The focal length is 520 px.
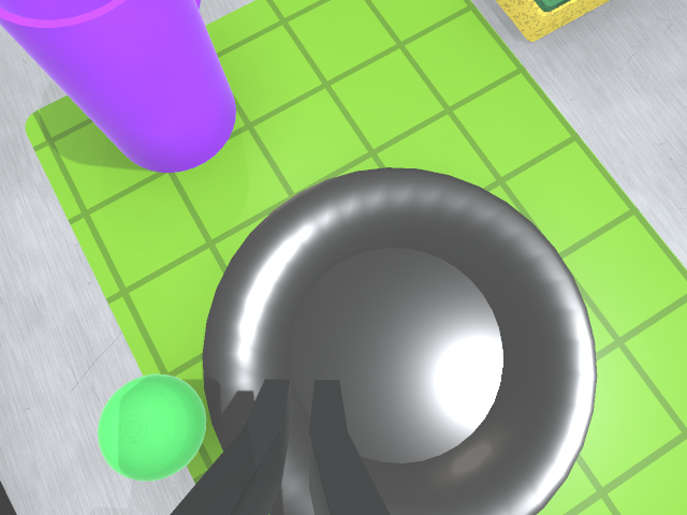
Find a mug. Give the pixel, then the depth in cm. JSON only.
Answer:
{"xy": [133, 73], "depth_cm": 19.3}

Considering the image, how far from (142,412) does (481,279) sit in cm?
15.9

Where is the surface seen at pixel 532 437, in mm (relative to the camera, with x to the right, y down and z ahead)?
(82, 78, 223)

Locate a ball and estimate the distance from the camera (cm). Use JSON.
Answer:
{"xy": [151, 427], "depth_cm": 19.8}

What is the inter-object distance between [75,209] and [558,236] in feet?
0.807

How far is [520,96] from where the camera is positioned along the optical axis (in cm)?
27.8

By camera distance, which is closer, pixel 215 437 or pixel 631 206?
pixel 215 437

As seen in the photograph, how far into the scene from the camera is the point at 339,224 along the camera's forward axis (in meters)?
0.250

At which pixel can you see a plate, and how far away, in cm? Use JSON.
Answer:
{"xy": [410, 341], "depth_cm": 24.1}

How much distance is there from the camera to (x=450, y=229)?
249 millimetres

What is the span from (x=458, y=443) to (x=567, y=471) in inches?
1.77

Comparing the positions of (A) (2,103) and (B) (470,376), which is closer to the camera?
(B) (470,376)

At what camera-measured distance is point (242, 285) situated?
0.241 meters

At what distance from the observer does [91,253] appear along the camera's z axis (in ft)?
0.852

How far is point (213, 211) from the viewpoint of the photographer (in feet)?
0.867

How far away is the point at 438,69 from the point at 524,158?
0.068 metres

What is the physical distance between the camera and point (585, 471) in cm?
22.9

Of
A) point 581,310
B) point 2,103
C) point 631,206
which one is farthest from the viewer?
point 2,103

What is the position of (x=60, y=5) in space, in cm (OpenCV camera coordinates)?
(-12.0, -10.7, 21.9)

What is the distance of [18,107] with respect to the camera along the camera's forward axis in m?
0.282
